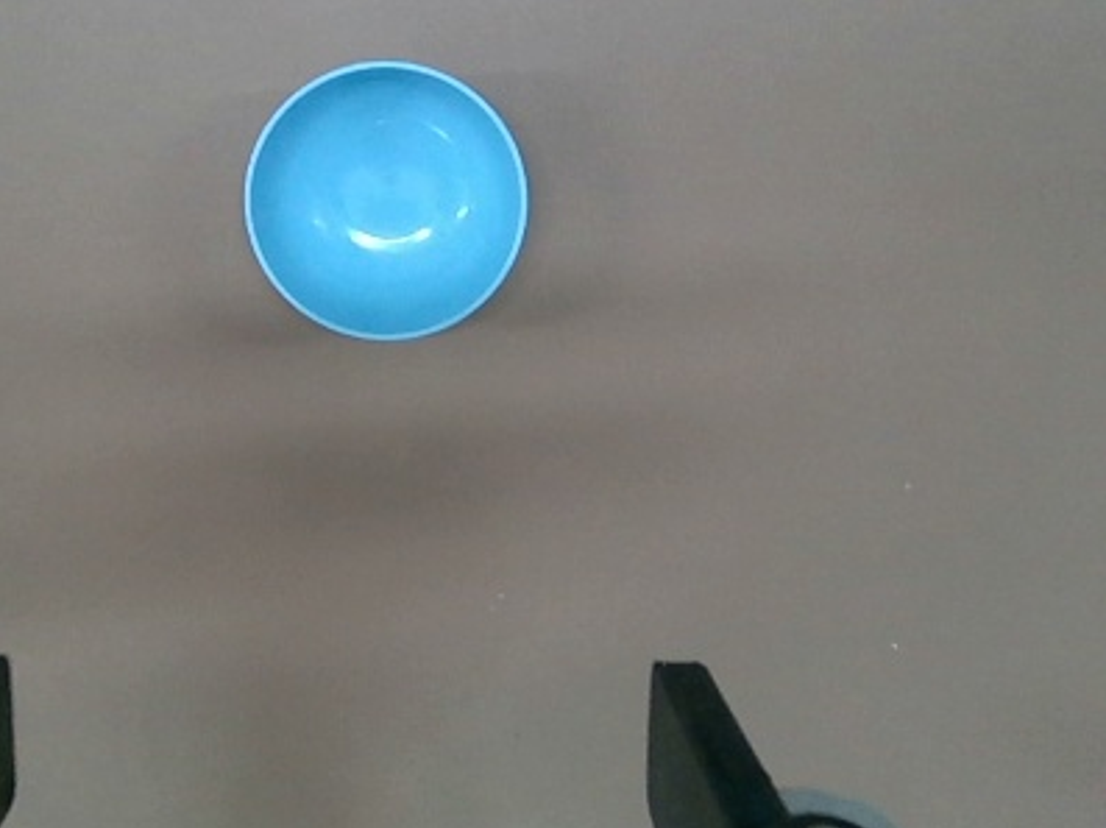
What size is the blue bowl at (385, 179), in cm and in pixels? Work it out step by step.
Actual size: about 13.5 cm
Edge pixels: (246, 200), (527, 200)
Size in the image = 527 - 246 = 281 px
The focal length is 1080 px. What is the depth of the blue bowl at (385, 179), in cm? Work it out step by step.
Distance from the camera = focal length * actual size / size in the image = 1080 * 13.5 / 281 = 51.9 cm
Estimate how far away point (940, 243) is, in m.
0.57
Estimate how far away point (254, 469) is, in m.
0.60
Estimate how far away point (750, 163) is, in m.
0.56
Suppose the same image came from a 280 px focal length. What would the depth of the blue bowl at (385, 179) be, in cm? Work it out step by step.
Distance from the camera = focal length * actual size / size in the image = 280 * 13.5 / 281 = 13.5 cm
